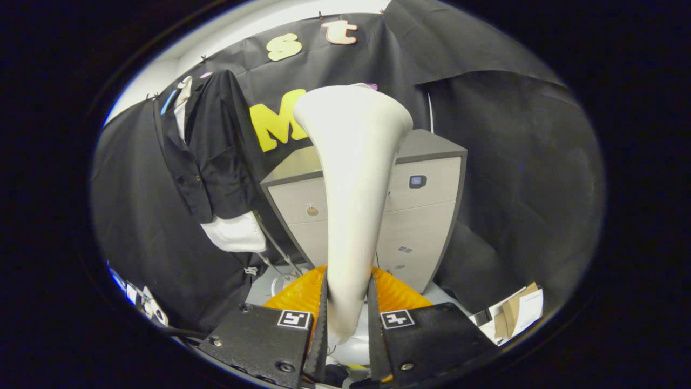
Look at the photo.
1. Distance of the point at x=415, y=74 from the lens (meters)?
The depth is 0.464m.
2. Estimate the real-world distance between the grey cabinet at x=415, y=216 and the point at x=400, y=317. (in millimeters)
Roughly 232mm.
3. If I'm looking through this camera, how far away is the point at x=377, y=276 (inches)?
4.5in or so.
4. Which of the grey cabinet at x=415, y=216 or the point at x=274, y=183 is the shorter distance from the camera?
The point at x=274, y=183.
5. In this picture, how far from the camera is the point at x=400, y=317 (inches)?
Its depth is about 2.4in.
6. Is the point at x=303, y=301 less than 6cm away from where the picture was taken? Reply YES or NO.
NO
